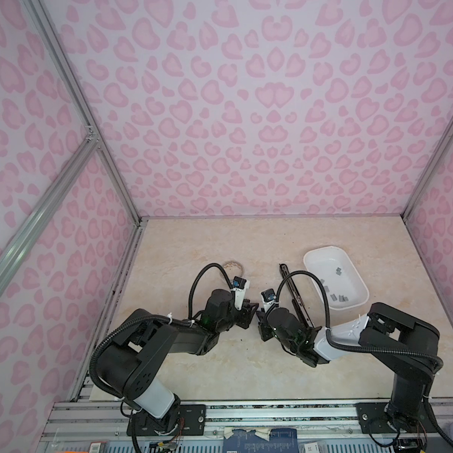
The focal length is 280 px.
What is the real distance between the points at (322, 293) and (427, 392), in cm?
28.9
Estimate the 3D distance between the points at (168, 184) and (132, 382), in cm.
84.5
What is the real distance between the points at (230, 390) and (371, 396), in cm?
39.4
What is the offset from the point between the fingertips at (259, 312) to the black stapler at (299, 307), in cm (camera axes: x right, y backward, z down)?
13.5, -2.1, -1.0
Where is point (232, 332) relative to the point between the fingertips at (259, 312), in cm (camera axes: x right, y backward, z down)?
-8.5, 0.0, 6.5
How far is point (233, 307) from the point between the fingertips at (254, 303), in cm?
11.2
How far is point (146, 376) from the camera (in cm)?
46.7
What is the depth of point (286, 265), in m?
1.043
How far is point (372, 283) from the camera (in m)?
1.023
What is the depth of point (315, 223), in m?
1.218
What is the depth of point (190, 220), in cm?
123.4
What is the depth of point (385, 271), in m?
1.053
